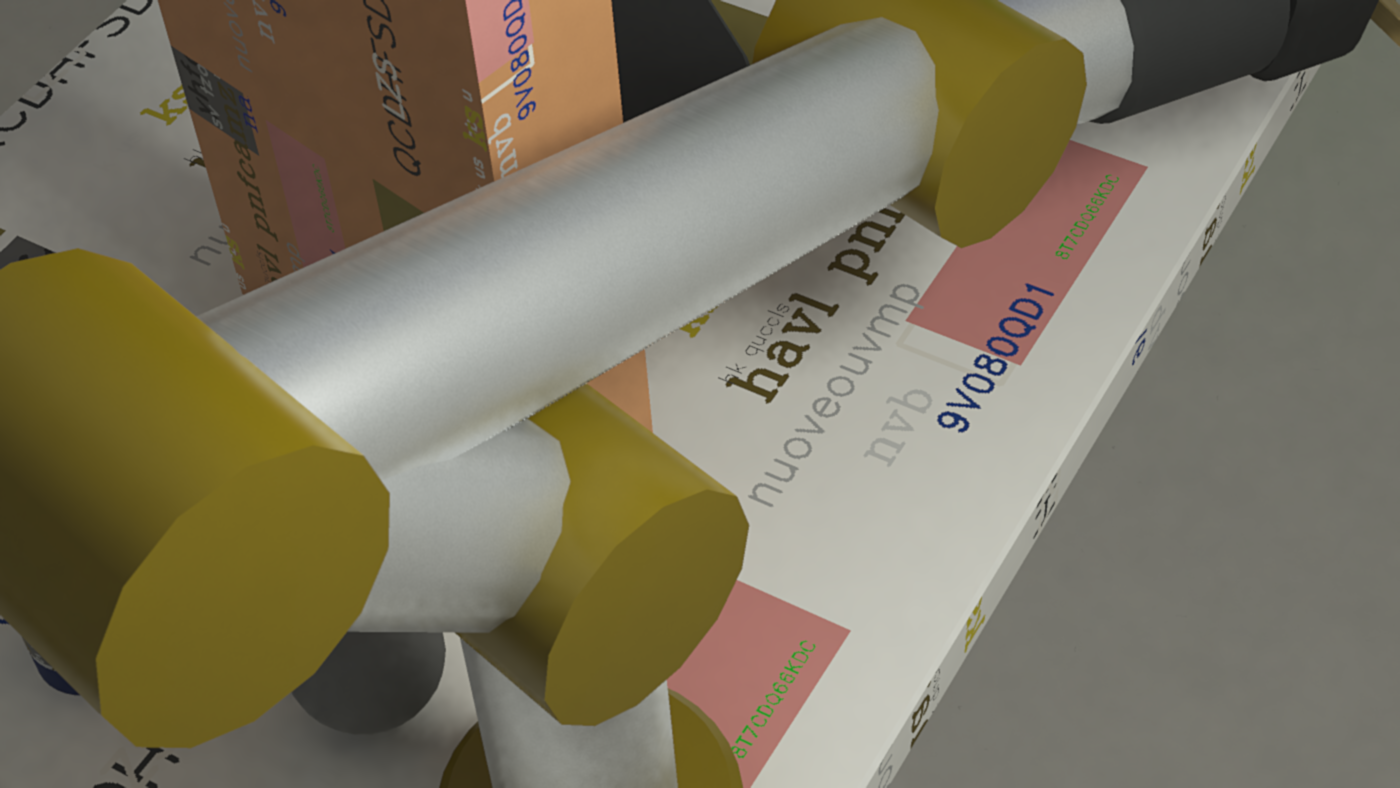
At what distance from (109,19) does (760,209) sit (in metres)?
0.530

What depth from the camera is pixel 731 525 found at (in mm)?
641

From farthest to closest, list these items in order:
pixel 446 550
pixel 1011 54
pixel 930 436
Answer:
pixel 930 436 > pixel 1011 54 > pixel 446 550

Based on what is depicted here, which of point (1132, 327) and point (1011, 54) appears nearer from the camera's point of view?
point (1011, 54)

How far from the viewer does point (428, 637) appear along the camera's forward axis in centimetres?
80.1

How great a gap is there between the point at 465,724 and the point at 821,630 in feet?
0.436

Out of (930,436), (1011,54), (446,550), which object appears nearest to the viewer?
(446,550)

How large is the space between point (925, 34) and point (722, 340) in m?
0.218

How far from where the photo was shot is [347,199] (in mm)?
802

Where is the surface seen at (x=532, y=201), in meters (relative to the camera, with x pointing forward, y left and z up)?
(0.605, 0.044, 0.050)

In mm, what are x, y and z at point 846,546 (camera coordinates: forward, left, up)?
(869, -55, -57)

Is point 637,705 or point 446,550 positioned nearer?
point 446,550

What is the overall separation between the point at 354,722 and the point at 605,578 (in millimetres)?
223

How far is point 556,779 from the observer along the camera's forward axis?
0.701 meters

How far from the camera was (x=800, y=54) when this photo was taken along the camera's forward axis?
72.2 centimetres

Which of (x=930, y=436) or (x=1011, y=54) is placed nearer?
(x=1011, y=54)

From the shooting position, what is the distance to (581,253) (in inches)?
23.64

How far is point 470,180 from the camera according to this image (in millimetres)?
729

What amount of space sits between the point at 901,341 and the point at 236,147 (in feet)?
0.900

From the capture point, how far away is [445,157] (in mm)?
731

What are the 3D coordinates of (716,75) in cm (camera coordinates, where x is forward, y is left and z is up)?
(102.7, -0.7, 14.1)

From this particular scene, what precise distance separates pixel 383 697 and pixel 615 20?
385mm

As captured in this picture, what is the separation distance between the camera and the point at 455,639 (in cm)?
85.0
